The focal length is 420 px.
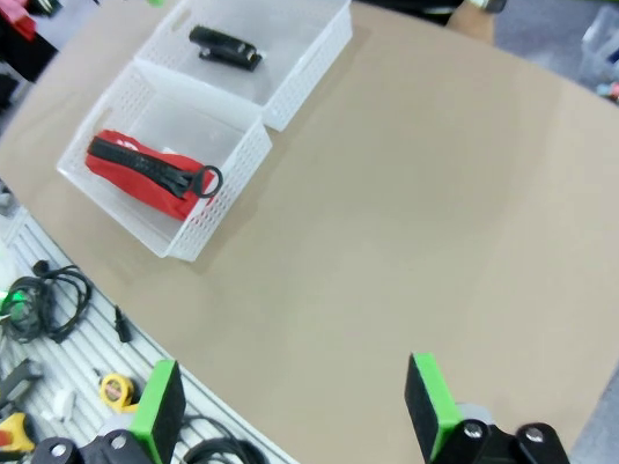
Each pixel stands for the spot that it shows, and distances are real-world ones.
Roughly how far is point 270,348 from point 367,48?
438 millimetres

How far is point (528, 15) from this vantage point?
154.1 cm

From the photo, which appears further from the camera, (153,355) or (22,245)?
(22,245)

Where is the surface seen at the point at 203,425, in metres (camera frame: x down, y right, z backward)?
(0.306, -0.167, -0.605)

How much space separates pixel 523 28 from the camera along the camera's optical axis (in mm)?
1527

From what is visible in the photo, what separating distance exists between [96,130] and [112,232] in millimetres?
170

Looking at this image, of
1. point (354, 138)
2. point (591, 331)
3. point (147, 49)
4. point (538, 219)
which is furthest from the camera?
point (147, 49)

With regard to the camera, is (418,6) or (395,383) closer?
(395,383)

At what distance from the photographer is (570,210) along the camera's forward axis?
0.43m

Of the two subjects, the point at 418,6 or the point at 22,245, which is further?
the point at 22,245

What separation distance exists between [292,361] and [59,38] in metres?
3.00

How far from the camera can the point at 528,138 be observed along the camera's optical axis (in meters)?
0.47

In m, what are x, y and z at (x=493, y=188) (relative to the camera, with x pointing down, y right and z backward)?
(-0.053, 0.218, -0.467)

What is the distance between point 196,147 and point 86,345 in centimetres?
44.4

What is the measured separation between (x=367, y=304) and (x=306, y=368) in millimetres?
100

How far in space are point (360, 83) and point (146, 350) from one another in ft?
1.80

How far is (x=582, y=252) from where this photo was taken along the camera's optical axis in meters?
0.41

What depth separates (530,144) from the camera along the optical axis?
0.47 m

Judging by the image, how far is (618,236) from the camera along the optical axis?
0.41 m

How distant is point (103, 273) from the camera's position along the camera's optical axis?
0.58 metres

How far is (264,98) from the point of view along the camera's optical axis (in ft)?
1.94

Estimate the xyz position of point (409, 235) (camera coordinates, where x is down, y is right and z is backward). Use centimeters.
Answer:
(0.4, 11.5, -47.7)

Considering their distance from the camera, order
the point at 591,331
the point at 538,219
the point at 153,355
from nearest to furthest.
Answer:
1. the point at 591,331
2. the point at 538,219
3. the point at 153,355
